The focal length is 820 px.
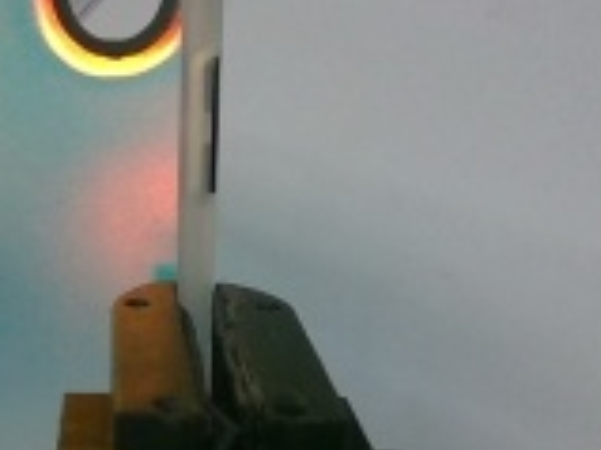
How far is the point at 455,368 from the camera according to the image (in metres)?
0.209

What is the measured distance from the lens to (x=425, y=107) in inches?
10.12

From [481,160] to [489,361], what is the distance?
6.1cm

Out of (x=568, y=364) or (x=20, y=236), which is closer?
(x=20, y=236)

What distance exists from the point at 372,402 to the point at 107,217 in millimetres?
130

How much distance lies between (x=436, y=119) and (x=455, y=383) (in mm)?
83

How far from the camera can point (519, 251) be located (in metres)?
0.227

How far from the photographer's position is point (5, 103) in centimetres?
8.8

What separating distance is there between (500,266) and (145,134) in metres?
0.155

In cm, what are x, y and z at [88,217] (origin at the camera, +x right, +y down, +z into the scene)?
(-2.3, -0.1, 8.8)

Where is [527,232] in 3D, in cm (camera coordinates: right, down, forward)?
(5.7, 0.3, 23.0)

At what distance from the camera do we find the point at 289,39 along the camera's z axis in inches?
10.91

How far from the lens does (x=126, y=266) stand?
0.295 ft

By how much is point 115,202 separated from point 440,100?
18.3 centimetres

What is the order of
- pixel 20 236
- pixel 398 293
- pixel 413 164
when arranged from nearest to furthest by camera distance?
1. pixel 20 236
2. pixel 398 293
3. pixel 413 164

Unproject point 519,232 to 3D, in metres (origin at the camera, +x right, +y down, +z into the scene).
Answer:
(0.055, 0.003, 0.230)

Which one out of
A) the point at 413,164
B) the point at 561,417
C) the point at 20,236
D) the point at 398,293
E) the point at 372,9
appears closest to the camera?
the point at 20,236

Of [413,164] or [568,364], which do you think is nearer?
[568,364]

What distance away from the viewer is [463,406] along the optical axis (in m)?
0.204

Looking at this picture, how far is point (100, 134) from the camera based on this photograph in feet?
0.282

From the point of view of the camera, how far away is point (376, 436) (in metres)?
0.200
